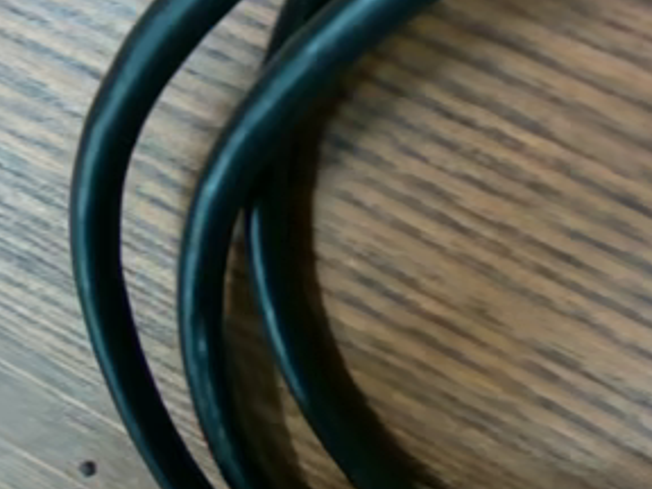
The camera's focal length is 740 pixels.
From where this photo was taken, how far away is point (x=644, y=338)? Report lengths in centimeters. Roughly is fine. 8 centimeters.
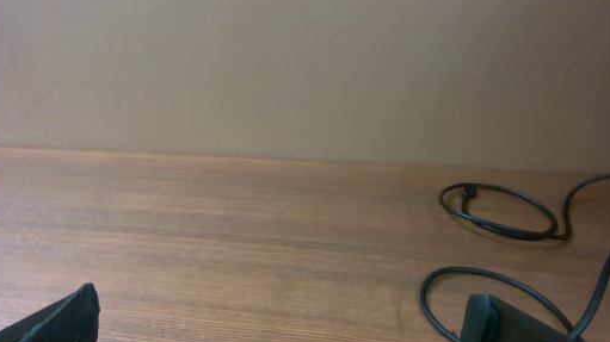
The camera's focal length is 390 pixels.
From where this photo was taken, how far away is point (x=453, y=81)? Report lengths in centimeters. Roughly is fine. 58 centimeters.
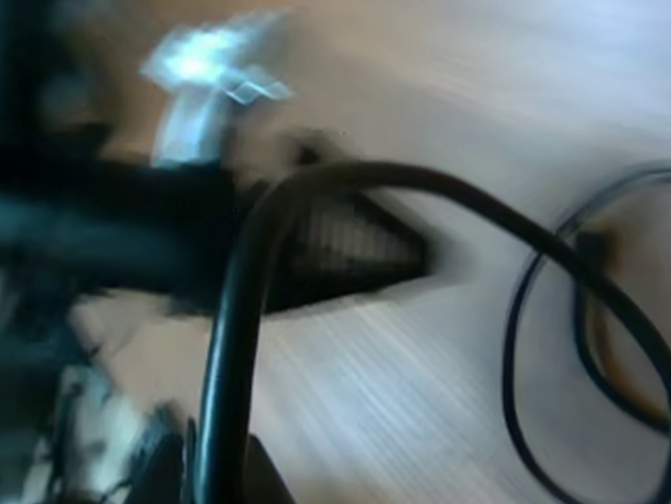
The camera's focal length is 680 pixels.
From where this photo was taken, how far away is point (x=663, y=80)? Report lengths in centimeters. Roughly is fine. 33 centimeters.
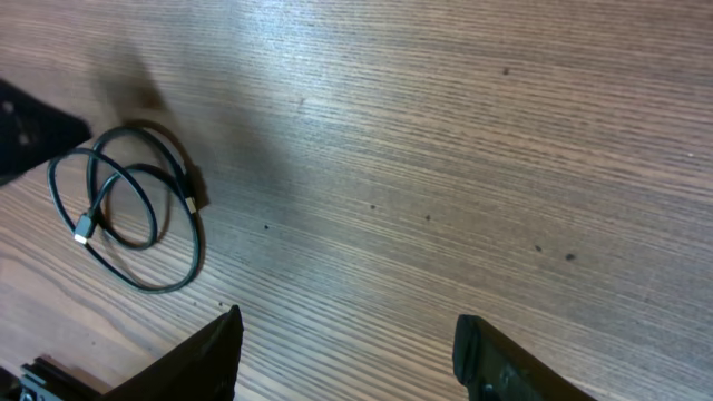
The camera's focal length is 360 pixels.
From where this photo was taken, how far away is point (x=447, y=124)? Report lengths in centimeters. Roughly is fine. 21 centimeters.
